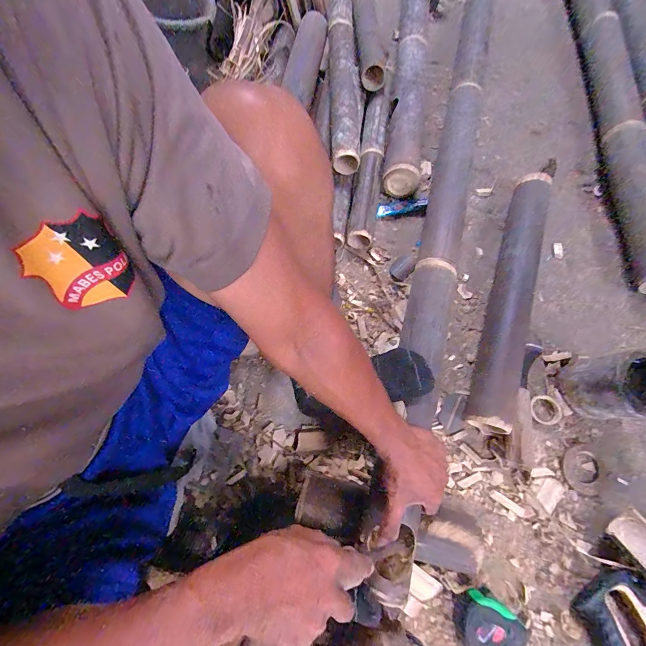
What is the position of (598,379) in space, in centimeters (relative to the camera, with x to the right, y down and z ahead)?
(44.3, 9.0, 51.5)

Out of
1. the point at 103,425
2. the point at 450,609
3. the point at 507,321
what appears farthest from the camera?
the point at 507,321

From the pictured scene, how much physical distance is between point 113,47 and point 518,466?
698mm

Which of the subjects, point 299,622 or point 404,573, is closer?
point 299,622

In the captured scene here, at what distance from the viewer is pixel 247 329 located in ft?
0.948

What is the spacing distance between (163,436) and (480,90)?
1021 millimetres

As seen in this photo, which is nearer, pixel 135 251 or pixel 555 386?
pixel 135 251

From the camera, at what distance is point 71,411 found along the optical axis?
249mm

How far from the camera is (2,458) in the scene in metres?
0.209

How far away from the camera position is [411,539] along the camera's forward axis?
453mm

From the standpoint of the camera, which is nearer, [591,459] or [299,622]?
[299,622]

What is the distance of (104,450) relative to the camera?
33.5 centimetres

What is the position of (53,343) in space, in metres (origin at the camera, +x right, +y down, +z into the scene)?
(-0.163, 0.013, 0.194)

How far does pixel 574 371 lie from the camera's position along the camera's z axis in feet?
1.818

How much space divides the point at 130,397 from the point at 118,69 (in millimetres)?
295

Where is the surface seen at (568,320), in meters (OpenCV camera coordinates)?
(0.546, -0.005, 0.712)

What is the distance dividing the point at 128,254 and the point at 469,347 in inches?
24.07

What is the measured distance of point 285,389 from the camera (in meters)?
0.622

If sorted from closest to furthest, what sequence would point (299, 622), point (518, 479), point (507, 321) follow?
point (299, 622) → point (518, 479) → point (507, 321)

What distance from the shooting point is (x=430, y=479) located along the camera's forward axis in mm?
439

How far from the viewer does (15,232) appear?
152 millimetres

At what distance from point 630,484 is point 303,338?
0.643 metres

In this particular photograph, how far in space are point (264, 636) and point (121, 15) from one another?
0.417 metres
